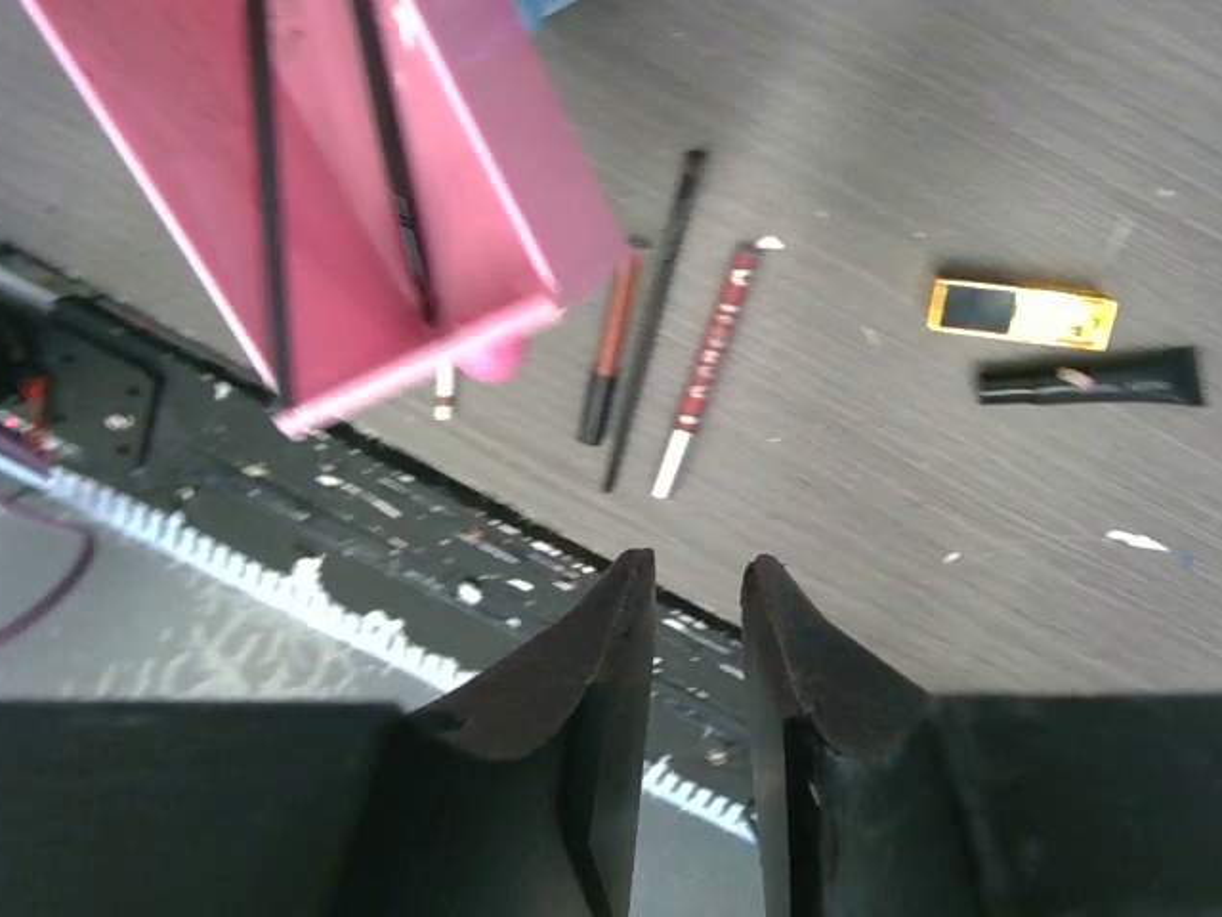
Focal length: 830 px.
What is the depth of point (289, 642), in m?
0.515
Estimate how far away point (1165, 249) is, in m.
0.360
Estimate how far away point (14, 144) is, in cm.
42.3
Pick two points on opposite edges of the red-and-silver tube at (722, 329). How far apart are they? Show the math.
True size ≈ 13.7 cm
Opposite edges: (653, 483), (763, 240)
Apparent size = √((763 - 653)² + (483 - 240)²) = 267 px
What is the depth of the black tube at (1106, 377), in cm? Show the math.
True size ≈ 9.5 cm
Opposite edges: (978, 377), (1198, 377)
Apparent size = 1198 - 978 = 220 px
Distance = focal length · true size / apparent size = 830 · 9.5 / 220 = 35.8 cm
